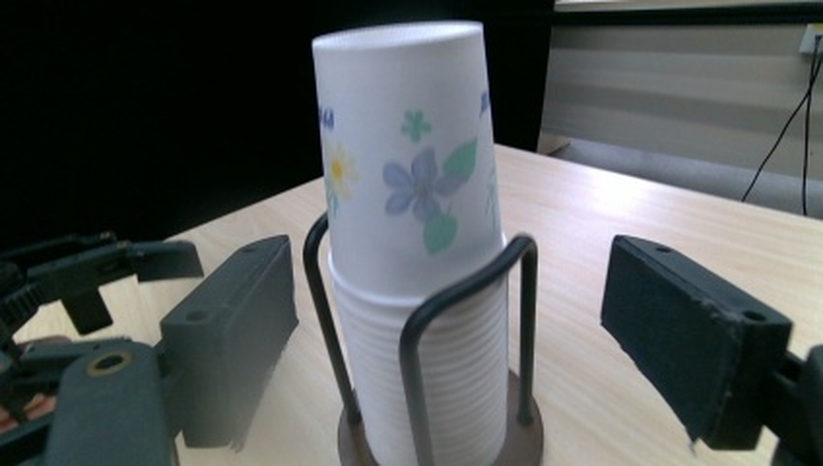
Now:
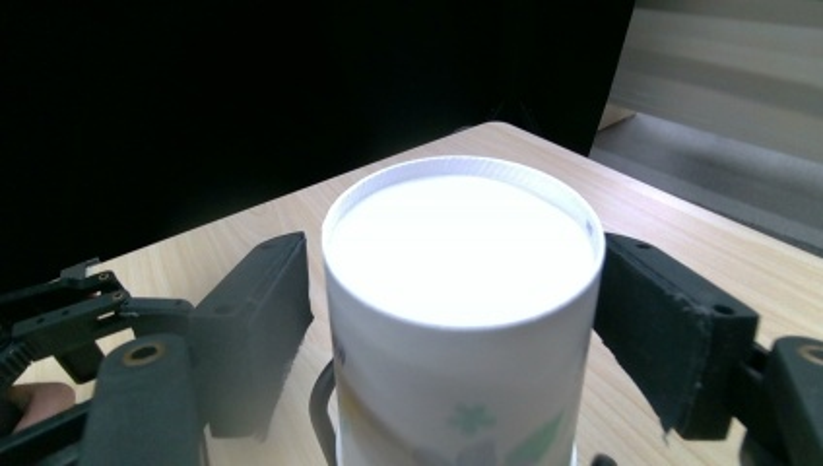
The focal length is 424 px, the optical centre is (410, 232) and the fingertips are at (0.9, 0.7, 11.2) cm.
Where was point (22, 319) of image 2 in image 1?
[36, 264]
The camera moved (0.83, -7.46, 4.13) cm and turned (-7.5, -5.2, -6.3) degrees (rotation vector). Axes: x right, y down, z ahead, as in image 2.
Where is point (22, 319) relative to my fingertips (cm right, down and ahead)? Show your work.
In image 1: (36, 264)
Lens distortion: small
Corrected for the turn = (36, 264) rotated by (7.5, 5.2, 6.3) degrees = (100, 172)
Parallax in y = 172 - 319 = -147 px
Pixels from centre = 172 - 232 = -60 px
Depth = (focal length * move down - pixels from centre * move ahead) / parallax = (424 * (-7.46) - (-60) * 4.13) / (-147) = (-3163.04 - (-247.8)) / (-147) = -2915.24 / (-147) = 19.8 cm
Right of the camera ≈ -18.3 cm
Down from the camera ≈ 4.1 cm
From the fingertips = (right, down, depth) - fingertips = (-18.3, 4.1, 19.8) - (0.9, 0.7, 11.2) = (-19.2, 3.4, 8.6) cm
Between the fingers? no
